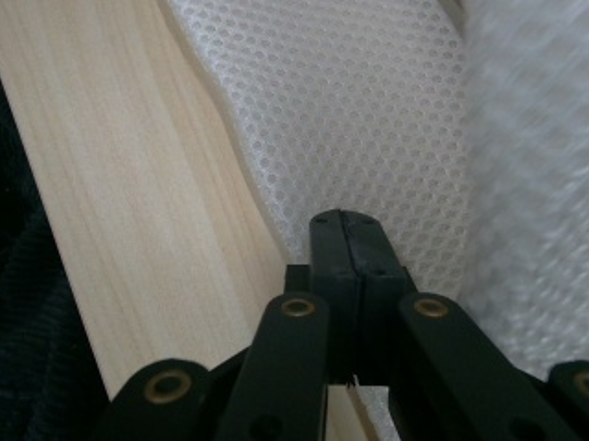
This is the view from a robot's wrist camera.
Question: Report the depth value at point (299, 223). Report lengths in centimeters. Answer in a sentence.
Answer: Relative to the camera, point (299, 223) sits at a depth of 10.3cm.

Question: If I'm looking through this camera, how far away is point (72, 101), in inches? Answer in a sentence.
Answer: In this image, the depth of point (72, 101) is roughly 4.9in.

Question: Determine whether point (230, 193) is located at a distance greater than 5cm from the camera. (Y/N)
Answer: Y

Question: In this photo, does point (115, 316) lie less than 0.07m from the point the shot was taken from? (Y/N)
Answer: N

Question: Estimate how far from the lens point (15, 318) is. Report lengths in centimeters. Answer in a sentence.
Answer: Point (15, 318) appears at a camera distance of 14.9cm.

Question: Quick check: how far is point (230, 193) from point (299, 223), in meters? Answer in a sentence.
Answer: Point (230, 193) and point (299, 223) sit about 0.026m from each other.

